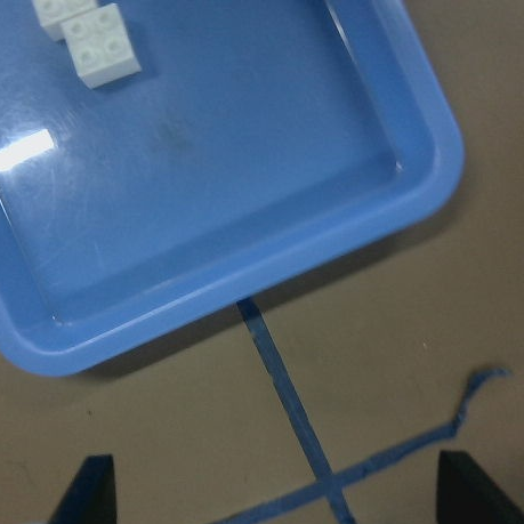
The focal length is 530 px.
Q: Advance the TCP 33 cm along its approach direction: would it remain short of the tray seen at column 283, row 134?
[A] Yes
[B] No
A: [B] No
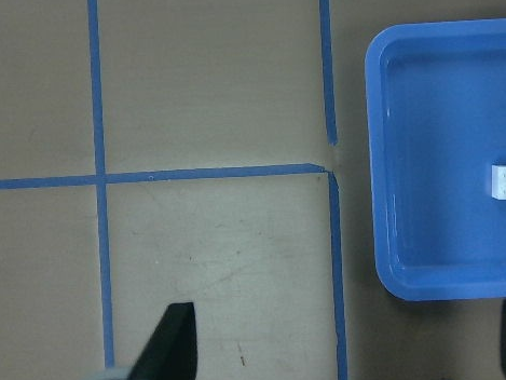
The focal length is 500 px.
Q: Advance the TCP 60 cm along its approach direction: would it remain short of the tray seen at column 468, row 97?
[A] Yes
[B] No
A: [B] No
